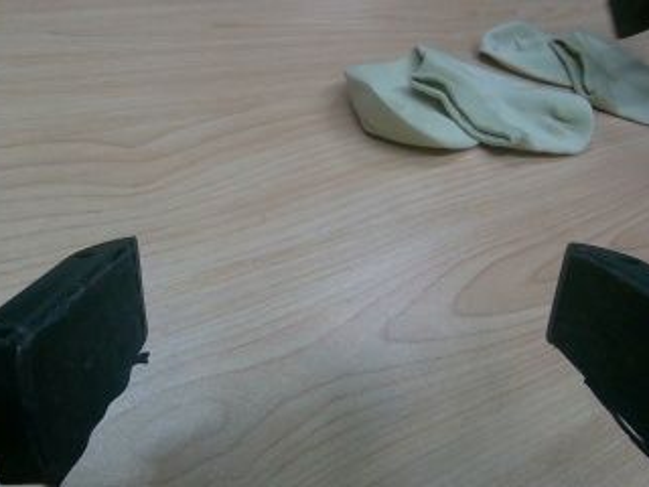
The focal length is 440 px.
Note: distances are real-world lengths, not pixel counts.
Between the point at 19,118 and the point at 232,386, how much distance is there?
6.03 inches

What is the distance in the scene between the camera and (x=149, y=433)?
4.36 inches

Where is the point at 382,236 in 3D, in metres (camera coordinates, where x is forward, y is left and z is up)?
(0.172, -0.022, 0.003)

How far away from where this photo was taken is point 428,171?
205 mm

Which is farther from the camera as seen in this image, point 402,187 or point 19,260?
point 402,187

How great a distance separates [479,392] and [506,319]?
3.2 cm

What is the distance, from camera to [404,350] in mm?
140

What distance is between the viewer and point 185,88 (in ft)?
0.718

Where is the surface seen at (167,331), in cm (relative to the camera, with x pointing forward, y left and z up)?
(13.0, 4.7, -2.7)

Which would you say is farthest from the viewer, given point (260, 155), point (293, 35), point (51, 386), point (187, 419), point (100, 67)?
point (293, 35)

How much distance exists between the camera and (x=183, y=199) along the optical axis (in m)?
0.167

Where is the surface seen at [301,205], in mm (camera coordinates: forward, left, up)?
(176, 10, 15)

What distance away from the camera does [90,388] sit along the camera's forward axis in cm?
7.1

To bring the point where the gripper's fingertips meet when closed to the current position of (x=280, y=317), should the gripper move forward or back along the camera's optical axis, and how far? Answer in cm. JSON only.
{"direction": "forward", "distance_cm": 2.6}

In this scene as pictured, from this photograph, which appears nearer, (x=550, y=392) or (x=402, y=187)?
(x=550, y=392)

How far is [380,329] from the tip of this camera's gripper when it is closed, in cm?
3.8

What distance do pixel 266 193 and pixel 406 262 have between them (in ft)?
0.202

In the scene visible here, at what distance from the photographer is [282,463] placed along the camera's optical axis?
0.367 feet

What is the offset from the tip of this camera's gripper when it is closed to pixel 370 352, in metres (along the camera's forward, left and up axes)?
(0.024, -0.009, -0.026)

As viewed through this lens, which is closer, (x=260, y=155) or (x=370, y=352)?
(x=370, y=352)

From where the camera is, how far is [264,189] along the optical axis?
179 mm

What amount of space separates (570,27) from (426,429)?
38.2 centimetres

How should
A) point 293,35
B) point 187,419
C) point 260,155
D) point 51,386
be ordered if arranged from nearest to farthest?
point 51,386
point 187,419
point 260,155
point 293,35

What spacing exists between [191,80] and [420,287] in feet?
0.519

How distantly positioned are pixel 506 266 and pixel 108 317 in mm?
145

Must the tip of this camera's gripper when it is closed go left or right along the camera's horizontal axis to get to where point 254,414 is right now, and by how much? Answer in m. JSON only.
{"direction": "left", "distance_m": 0.024}

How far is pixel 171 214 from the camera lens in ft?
0.530
